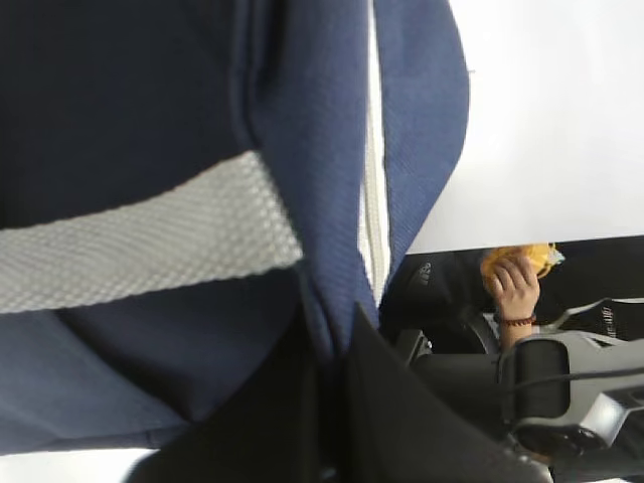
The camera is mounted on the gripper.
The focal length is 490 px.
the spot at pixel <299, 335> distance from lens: 97 millimetres
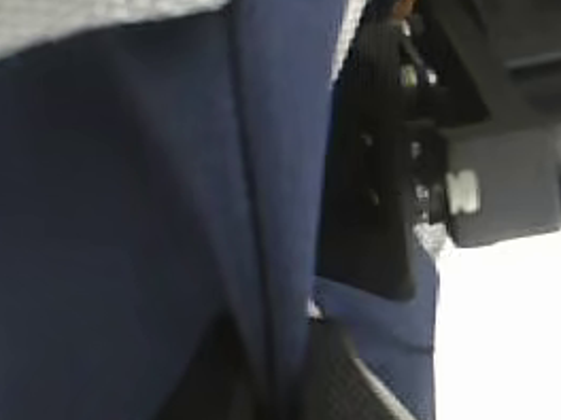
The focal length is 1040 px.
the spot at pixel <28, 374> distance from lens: 140 millimetres
